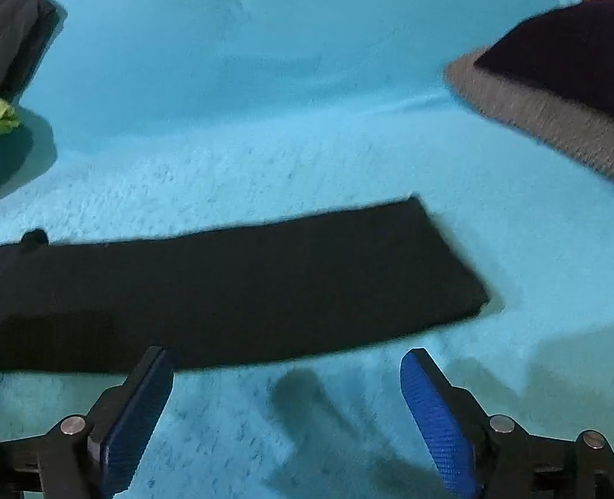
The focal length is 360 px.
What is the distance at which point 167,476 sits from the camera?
0.13 meters

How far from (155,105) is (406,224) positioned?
23.22 inches

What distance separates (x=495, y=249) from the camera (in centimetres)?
22.1

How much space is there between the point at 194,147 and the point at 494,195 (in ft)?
1.35

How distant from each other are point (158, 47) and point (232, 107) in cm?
19.7

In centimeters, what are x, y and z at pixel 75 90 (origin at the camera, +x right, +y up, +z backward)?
(-47.8, 33.9, -58.4)

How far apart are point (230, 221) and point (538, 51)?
486 millimetres

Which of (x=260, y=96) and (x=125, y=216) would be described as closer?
(x=125, y=216)

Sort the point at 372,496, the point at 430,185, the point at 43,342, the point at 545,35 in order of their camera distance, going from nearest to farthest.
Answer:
the point at 372,496 → the point at 43,342 → the point at 430,185 → the point at 545,35

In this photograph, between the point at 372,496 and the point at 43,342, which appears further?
the point at 43,342

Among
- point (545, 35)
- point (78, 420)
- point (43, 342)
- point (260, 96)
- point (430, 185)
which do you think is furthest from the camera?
point (260, 96)

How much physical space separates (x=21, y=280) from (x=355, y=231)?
0.792 ft

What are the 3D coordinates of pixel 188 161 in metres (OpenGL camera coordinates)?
(-0.155, 0.117, -0.445)

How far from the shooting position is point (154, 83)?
0.59 m

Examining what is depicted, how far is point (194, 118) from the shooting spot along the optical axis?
0.62 meters

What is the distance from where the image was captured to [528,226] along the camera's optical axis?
0.24 meters

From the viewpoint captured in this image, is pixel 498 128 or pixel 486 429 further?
pixel 498 128

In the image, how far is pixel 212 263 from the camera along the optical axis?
21.5 centimetres

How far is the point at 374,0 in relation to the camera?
54.2 centimetres

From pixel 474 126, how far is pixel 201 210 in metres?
0.40

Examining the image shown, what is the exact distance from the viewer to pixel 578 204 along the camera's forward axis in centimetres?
25.9

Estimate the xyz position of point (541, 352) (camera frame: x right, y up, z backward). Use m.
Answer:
(0.121, -0.051, -0.150)

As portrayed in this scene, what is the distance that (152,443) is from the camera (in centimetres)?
13.6
